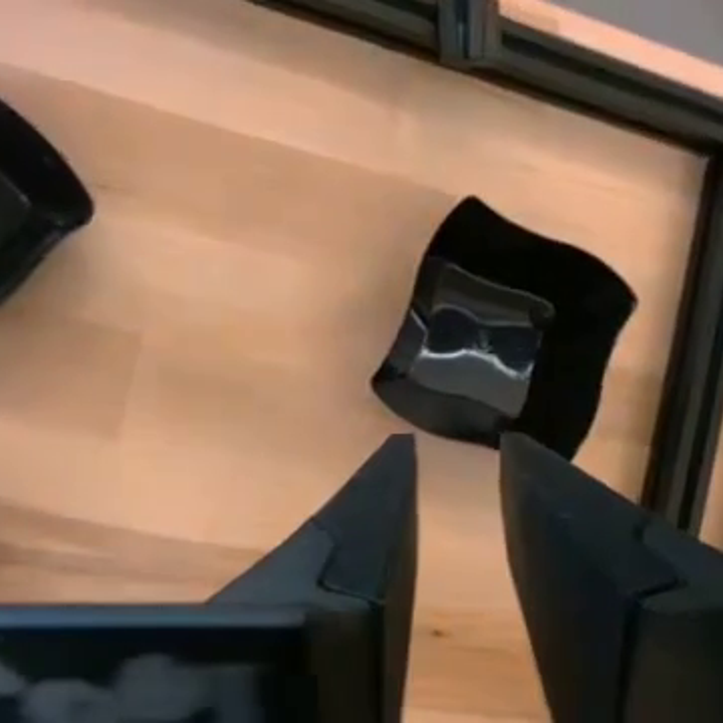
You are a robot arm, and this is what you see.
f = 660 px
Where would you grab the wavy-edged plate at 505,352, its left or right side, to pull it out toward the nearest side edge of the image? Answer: right
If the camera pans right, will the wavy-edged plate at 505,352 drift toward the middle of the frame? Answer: yes
